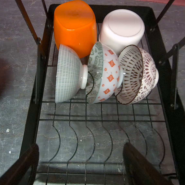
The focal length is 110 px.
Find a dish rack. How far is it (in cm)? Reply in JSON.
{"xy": [30, 127], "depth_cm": 20.0}
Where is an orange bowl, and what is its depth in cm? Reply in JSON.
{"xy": [74, 26], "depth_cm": 22.6}
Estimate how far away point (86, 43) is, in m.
0.253
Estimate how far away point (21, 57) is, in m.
0.320
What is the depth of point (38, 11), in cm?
38.7
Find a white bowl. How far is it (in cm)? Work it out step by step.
Location: (121, 26)
Opposite edges: (104, 17), (138, 43)
Span in the image = √((138 − 104)² + (43 − 17)²) = 43 px
Physical span ≈ 9.9 cm
Depth = focal length × physical span ÷ span in the image = 110 × 9.9 ÷ 43 = 25.3 cm
